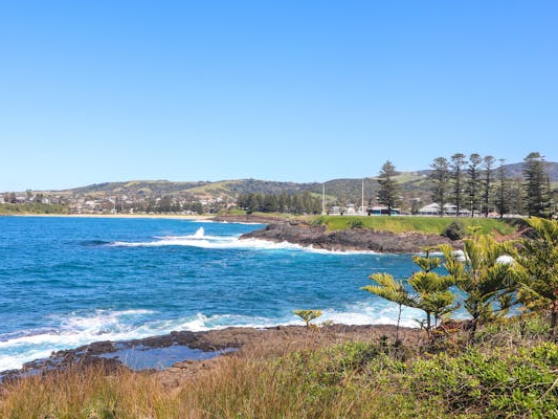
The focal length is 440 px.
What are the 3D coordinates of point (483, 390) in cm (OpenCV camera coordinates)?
(232, 206, 510)

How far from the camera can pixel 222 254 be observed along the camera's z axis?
162 feet

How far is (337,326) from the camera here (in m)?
17.9

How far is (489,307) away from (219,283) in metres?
22.9

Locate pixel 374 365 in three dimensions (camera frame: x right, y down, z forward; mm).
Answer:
(1343, 2208, 6281)

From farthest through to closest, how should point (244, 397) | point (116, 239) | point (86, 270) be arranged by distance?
point (116, 239) > point (86, 270) > point (244, 397)

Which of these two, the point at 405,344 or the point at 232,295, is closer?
the point at 405,344

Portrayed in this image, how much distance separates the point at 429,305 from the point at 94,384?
20.8ft

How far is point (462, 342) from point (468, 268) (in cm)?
212

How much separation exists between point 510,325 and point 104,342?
13.1 meters

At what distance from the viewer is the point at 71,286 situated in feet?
90.3

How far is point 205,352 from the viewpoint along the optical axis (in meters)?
15.0

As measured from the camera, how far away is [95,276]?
1259 inches

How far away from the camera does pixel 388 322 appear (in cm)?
2055

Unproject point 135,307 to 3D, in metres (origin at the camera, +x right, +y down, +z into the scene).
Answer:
(-7.48, 5.11, 22.51)

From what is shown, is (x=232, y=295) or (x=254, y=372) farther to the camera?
(x=232, y=295)

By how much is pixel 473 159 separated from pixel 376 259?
41173 millimetres

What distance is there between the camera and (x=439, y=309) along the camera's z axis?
9.02 m

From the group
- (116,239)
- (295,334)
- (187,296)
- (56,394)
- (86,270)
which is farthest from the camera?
(116,239)

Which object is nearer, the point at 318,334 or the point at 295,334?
the point at 318,334

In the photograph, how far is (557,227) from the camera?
31.4 feet

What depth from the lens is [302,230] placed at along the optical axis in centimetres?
6592

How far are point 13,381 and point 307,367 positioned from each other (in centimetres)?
912
